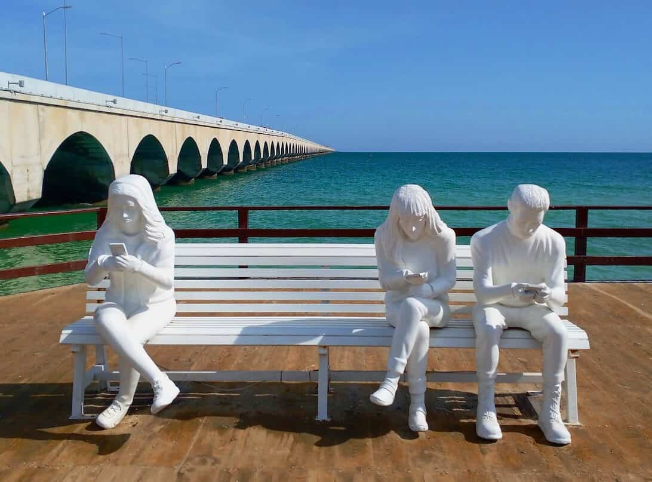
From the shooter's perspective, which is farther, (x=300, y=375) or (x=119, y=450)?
(x=300, y=375)

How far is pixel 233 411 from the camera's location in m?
3.64

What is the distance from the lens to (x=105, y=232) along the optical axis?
3.60 meters

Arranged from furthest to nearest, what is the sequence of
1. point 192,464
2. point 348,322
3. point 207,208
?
point 207,208, point 348,322, point 192,464

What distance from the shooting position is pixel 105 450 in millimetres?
3148

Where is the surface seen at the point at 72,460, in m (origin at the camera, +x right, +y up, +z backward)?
(-1.29, -1.11, -3.04)

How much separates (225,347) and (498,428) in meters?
2.35

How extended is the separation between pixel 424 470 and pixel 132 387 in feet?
5.63

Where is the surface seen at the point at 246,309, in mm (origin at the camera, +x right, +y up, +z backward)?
(-543, -464, -4082)

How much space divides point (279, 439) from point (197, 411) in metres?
0.65

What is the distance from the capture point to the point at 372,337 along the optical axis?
3.46 meters

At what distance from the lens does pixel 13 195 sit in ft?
52.7

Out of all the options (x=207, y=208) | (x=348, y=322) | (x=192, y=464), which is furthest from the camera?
(x=207, y=208)

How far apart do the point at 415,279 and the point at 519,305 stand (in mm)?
642

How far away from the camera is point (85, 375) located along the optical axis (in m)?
3.70

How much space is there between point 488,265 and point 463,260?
59 cm

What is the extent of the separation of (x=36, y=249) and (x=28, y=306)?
372 inches

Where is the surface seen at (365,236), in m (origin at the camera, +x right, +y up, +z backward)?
(0.43, 0.05, -6.62)

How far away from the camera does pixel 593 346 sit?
190 inches

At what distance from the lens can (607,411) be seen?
362 centimetres

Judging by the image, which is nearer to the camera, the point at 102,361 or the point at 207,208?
the point at 102,361

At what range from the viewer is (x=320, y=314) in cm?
570

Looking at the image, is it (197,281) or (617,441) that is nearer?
(617,441)
